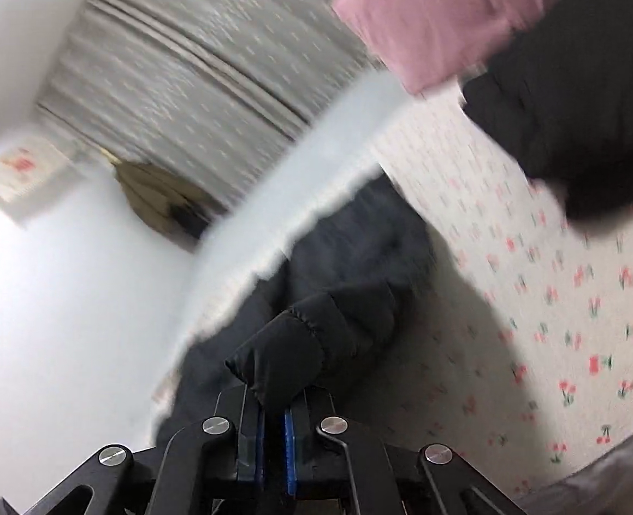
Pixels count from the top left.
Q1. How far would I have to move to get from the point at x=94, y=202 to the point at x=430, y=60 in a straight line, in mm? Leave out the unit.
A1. 2553

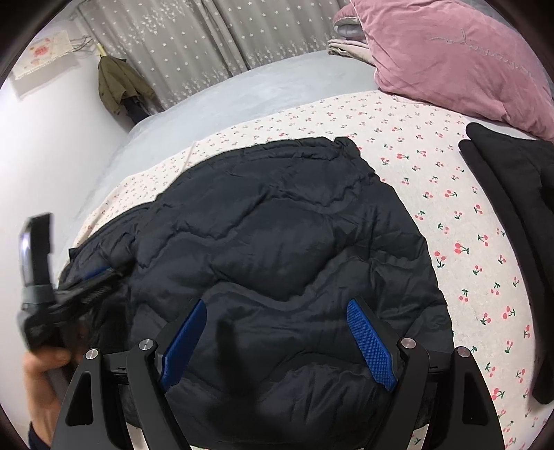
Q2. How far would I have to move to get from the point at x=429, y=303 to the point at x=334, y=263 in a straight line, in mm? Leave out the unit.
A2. 75

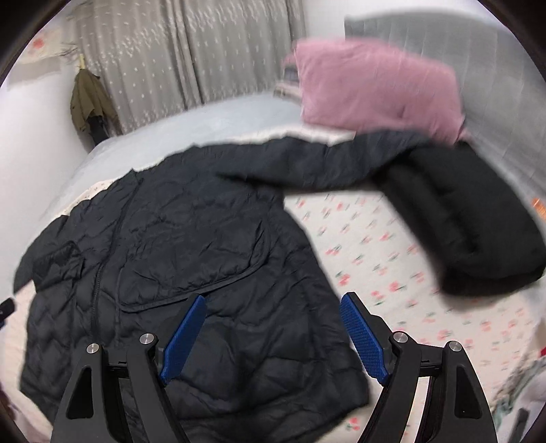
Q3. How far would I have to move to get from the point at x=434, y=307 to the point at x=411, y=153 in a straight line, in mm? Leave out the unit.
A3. 217

